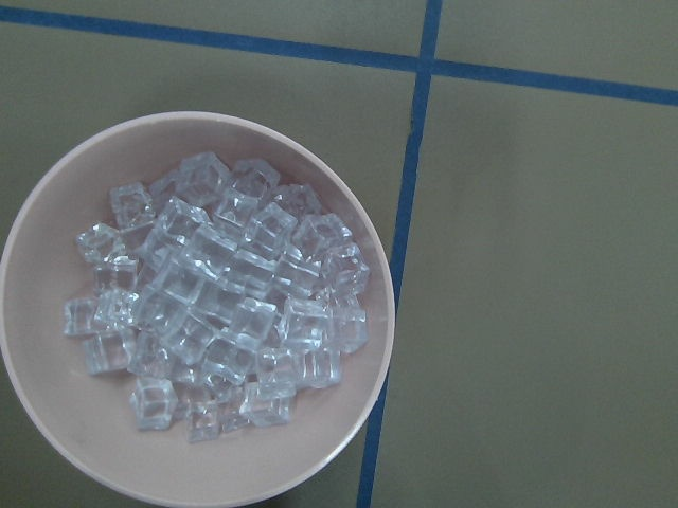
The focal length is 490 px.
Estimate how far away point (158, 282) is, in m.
0.29
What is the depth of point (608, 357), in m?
0.34
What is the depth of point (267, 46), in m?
0.33
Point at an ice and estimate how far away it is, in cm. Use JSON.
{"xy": [154, 397], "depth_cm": 29.8}
